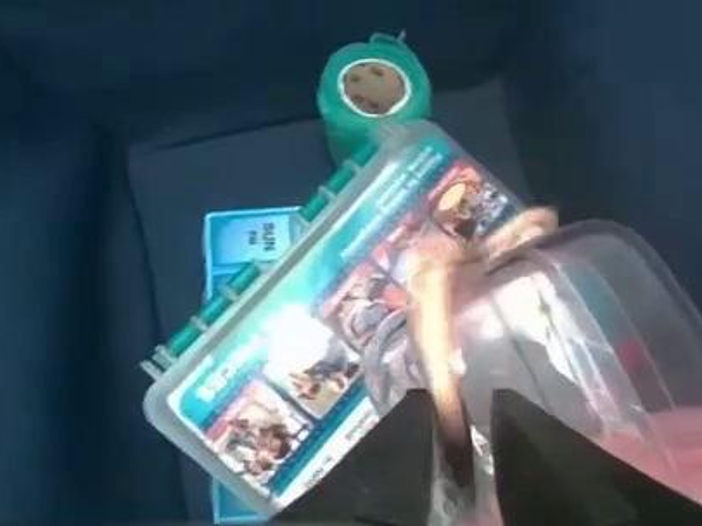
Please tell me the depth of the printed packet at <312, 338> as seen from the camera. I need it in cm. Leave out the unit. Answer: 18.5
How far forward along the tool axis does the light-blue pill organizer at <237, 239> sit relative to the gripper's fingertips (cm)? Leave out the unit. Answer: 14.3
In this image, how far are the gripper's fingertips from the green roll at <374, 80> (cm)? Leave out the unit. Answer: 17.0
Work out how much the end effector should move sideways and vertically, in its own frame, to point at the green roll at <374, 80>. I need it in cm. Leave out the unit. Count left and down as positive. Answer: [+2.5, -6.6]
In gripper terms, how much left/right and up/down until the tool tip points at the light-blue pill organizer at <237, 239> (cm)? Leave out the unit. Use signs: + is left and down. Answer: [+8.5, -0.2]
